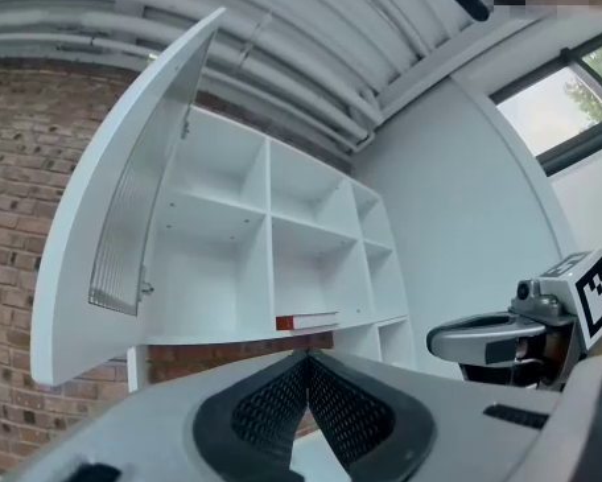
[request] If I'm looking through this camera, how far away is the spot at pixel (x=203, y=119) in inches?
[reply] 21.1 inches
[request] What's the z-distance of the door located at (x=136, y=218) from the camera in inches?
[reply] 8.4 inches
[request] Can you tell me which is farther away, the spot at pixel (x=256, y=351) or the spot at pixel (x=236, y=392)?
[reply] The spot at pixel (x=256, y=351)
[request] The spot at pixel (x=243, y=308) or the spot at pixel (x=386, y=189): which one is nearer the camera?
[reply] The spot at pixel (x=243, y=308)
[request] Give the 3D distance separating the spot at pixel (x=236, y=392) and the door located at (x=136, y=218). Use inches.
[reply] 10.0 inches
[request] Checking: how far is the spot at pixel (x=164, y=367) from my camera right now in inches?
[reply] 18.3 inches
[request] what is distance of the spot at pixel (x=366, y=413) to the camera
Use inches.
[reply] 2.3 inches
